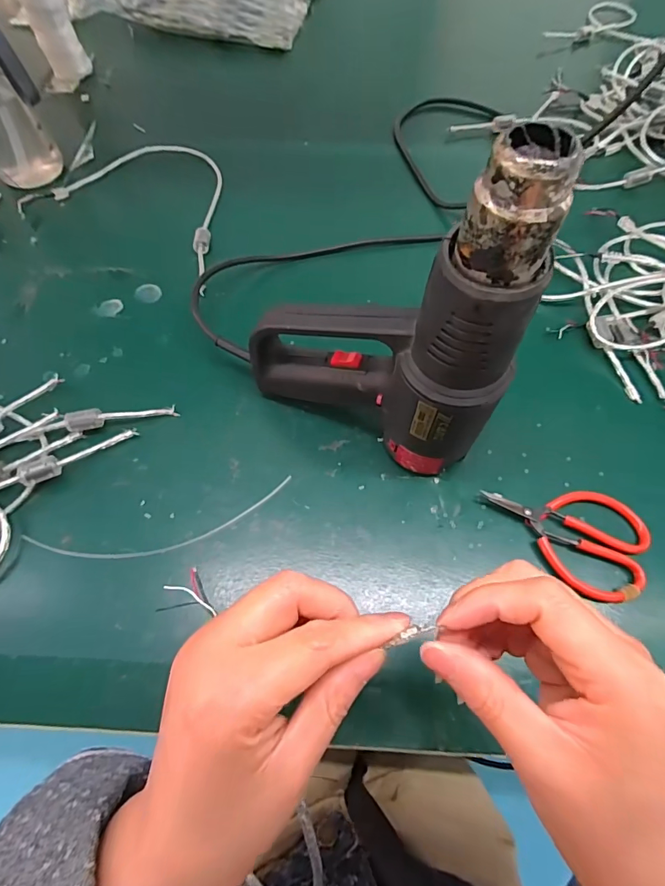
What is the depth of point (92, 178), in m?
0.475
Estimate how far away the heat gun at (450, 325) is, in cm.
26.6
